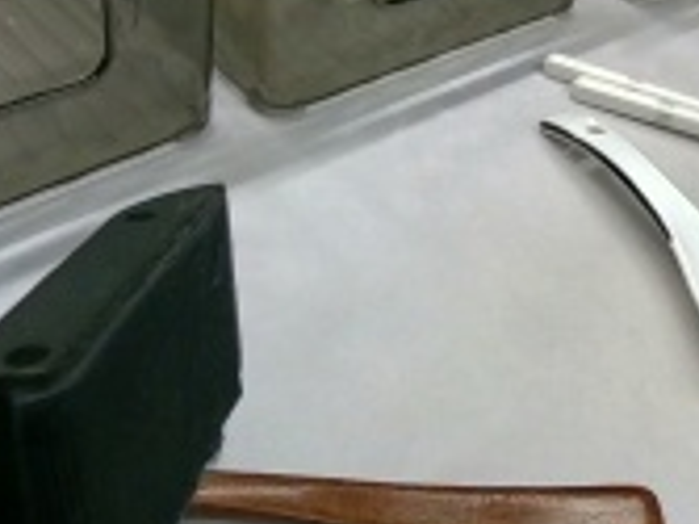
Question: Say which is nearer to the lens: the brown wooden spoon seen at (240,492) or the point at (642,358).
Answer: The brown wooden spoon seen at (240,492).

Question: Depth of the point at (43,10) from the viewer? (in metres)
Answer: 0.298 m.

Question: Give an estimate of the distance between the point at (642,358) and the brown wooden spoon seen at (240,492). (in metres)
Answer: 0.107 m.

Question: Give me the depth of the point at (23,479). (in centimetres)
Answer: 7.1 cm.

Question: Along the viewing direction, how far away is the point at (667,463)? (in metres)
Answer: 0.209 m.

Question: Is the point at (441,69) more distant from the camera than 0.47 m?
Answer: No.

